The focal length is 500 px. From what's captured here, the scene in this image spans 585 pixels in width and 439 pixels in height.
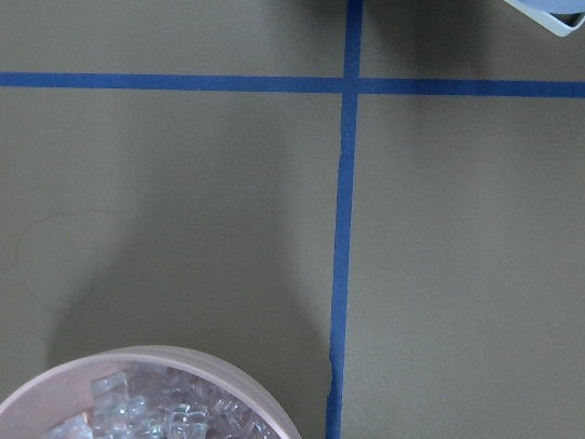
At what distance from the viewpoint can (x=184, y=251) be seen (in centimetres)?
34.4

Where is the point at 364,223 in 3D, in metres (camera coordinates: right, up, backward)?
(0.047, -0.003, -0.332)

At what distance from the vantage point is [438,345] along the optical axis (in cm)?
33.4

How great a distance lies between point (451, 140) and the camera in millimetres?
323

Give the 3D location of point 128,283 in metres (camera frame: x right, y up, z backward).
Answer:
(-0.115, -0.045, -0.349)

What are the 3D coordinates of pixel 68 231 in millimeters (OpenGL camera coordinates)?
(-159, -8, -350)

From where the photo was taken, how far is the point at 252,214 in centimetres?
33.8

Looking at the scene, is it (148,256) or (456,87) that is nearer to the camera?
(456,87)

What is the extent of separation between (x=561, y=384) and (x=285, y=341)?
18.0 cm

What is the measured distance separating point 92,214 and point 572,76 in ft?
1.079

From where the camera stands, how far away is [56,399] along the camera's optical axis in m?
0.297

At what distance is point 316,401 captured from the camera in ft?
1.126

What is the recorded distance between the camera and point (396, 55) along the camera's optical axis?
32.1cm

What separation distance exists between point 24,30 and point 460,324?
36.0 cm

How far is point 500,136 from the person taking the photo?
1.049 ft

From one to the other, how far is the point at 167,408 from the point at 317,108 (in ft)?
0.701

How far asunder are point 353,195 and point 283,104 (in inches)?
3.02

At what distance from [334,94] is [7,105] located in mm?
231

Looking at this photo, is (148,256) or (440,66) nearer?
(440,66)

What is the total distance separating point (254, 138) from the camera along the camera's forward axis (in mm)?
333

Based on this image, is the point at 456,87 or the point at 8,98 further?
the point at 8,98
